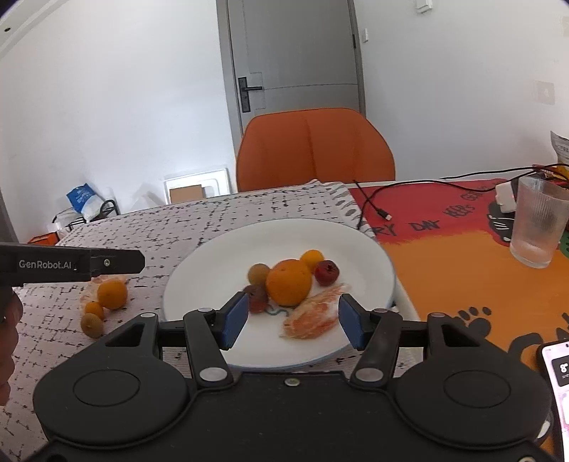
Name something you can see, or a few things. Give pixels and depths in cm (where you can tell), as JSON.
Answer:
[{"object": "small orange", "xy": [312, 260]}, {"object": "dark red fruit", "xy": [256, 297], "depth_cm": 22.5}, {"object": "brown round fruit", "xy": [258, 273], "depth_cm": 25.3}, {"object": "patterned cloth", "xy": [199, 223], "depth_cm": 42.8}, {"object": "grey door", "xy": [294, 71], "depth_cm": 145.4}, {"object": "orange chair", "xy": [315, 149], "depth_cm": 80.3}]

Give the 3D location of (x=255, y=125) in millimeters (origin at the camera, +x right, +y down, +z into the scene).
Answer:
(-109, -323, 741)

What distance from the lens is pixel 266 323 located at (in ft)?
0.723

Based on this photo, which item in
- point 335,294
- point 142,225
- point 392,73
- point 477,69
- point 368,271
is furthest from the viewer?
point 392,73

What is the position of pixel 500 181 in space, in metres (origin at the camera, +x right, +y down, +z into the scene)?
(0.529, -0.136, 0.512)

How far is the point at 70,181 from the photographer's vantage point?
5.187 ft

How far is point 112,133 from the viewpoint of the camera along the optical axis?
149.4cm

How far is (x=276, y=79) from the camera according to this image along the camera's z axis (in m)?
1.468

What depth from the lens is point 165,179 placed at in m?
1.695

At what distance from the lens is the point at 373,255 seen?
0.797ft

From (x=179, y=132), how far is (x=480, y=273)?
1795mm

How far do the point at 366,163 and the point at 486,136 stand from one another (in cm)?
40.5

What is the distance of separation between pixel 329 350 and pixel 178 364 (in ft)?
0.419

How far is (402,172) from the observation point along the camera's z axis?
1.255 m

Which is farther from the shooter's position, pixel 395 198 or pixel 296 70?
pixel 296 70

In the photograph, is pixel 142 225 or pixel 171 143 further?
pixel 171 143

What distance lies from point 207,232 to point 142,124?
1.617 m

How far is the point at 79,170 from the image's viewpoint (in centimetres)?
156.1
